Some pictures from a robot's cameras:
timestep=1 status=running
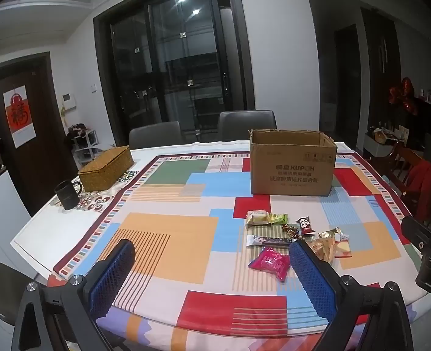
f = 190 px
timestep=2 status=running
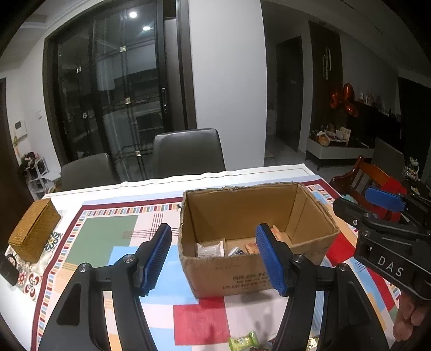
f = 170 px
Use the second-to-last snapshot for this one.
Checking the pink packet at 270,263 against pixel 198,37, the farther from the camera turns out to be pixel 198,37.
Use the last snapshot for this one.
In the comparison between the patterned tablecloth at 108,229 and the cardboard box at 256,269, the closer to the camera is the cardboard box.
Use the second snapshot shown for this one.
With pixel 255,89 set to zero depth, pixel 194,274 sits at -95.2 cm.
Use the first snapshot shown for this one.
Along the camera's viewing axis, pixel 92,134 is 188.6 cm out.
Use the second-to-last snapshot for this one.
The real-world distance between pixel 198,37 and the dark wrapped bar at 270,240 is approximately 174.9 cm.
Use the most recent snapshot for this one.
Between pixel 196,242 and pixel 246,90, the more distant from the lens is pixel 246,90.
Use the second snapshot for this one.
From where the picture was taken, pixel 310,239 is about 26.7 cm away.
